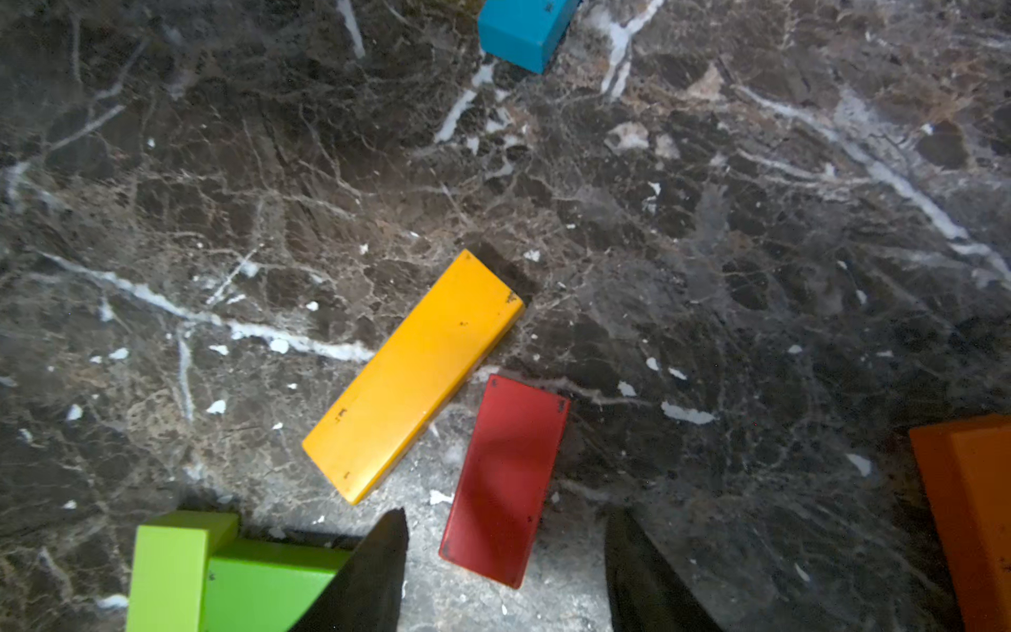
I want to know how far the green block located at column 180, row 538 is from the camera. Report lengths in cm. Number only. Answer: 13.0
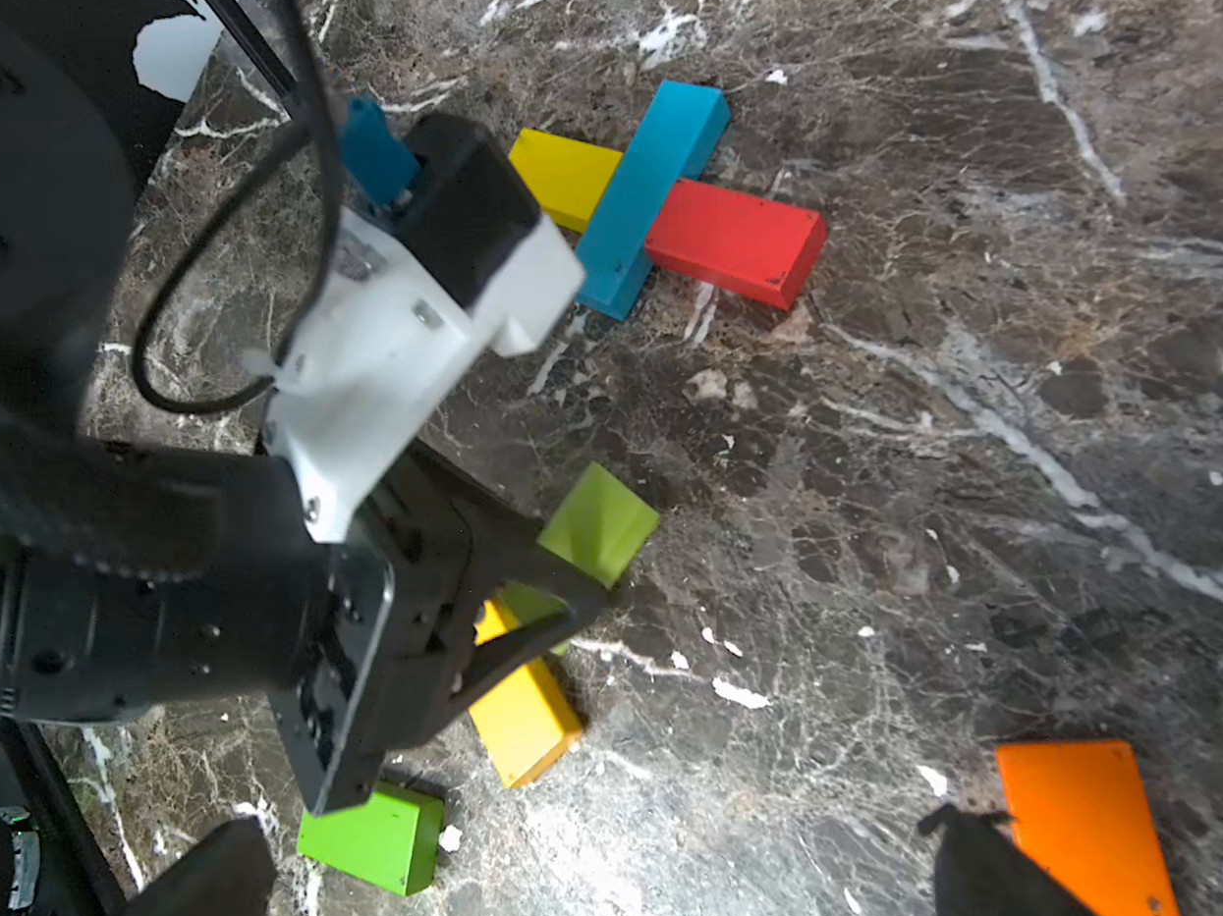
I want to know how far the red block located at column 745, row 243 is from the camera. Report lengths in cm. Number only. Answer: 23.7
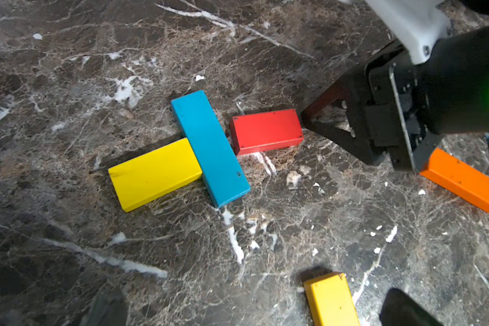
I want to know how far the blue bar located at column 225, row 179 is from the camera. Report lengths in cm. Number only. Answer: 20.3
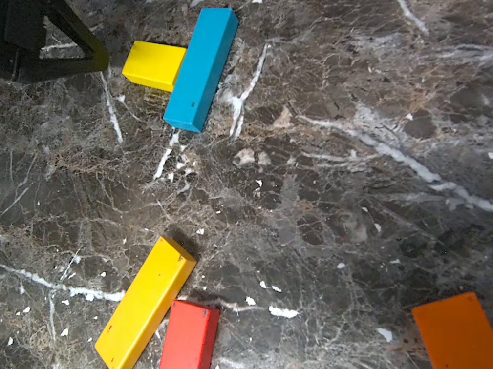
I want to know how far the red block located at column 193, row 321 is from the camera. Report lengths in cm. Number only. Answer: 20.9
